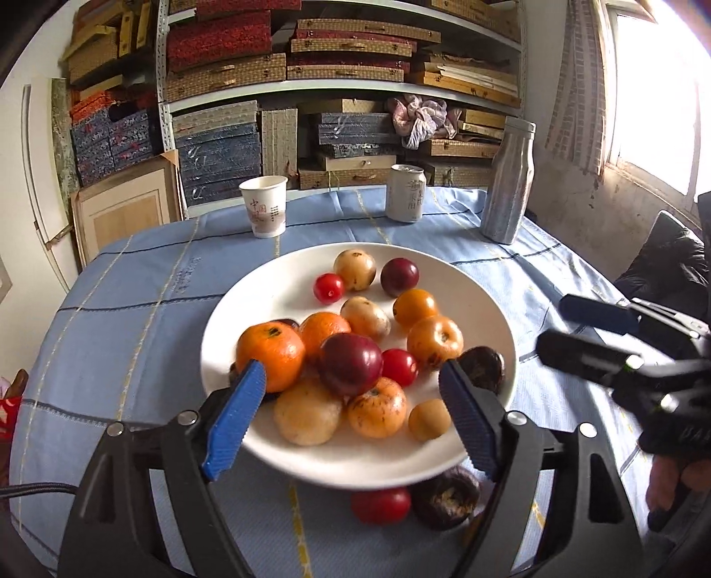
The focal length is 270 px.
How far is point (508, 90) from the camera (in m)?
1.014
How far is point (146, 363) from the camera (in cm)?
20.8
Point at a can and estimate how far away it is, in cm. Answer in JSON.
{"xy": [405, 183], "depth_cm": 39.9}
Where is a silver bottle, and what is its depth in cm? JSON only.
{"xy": [512, 169], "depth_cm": 33.8}
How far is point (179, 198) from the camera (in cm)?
95.6
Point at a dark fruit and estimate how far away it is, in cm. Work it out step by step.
Pixel: (398, 275)
Opposite edges: (381, 285), (416, 265)
Span in the image = √((416 - 381)² + (285 - 265)²) = 40 px
Physical span ≈ 4.1 cm
Depth = focal length · physical span / span in the image = 270 · 4.1 / 40 = 27.7 cm
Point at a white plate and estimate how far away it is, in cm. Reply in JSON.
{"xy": [277, 290], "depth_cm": 27.3}
